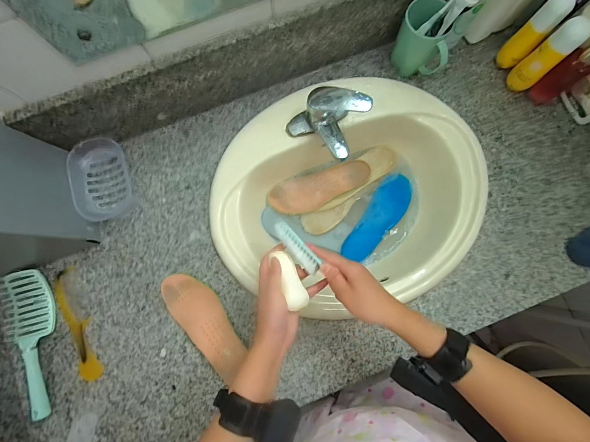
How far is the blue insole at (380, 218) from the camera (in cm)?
65.4
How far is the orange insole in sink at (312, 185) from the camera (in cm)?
65.5
